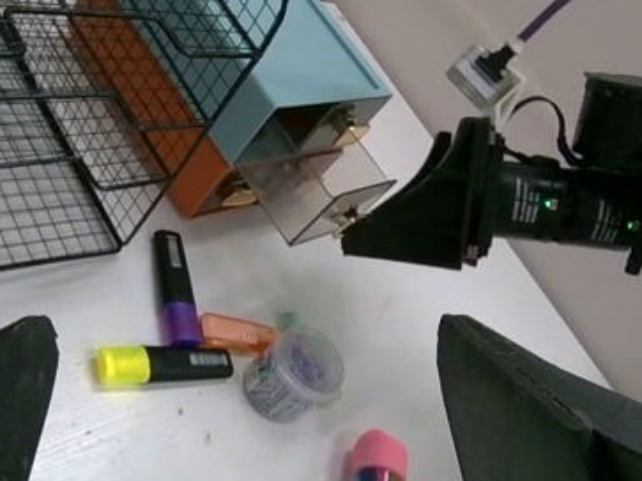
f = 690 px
the orange marker seen at x=237, y=333 depth value	54 centimetres.
straight-line distance the orange marker seen at x=237, y=333 to point x=375, y=61	59 centimetres.
the paper-clip jar seen at x=294, y=370 depth value	50 centimetres.
